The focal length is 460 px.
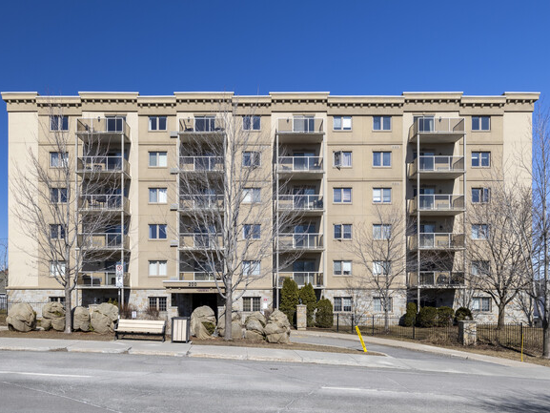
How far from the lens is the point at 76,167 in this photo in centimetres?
3160

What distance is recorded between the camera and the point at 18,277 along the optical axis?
114 feet

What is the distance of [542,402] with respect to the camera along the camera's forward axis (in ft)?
34.5

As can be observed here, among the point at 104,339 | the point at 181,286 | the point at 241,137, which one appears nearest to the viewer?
the point at 104,339

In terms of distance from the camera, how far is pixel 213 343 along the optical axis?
17591 mm

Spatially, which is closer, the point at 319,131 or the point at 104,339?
the point at 104,339

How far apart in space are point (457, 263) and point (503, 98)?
1323 centimetres

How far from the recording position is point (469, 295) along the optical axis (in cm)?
3330

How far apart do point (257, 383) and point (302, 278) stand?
2374cm

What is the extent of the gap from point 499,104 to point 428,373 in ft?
92.0

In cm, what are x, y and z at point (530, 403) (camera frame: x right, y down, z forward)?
(567, 438, 1029)

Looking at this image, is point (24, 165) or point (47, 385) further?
point (24, 165)

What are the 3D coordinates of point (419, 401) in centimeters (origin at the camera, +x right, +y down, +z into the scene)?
(311, 418, 997)

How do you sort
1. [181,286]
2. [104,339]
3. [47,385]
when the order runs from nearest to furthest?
[47,385]
[104,339]
[181,286]

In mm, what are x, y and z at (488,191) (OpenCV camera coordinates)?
(14887, -1064, 32359)

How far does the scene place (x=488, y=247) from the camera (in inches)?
1232

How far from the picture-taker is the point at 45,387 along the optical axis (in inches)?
377

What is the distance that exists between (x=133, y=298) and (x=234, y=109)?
804 inches

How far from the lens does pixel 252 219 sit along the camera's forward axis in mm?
33498

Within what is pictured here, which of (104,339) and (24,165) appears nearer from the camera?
(104,339)

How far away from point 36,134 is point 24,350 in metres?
25.4

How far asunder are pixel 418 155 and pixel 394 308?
11.4 m

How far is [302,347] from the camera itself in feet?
59.6
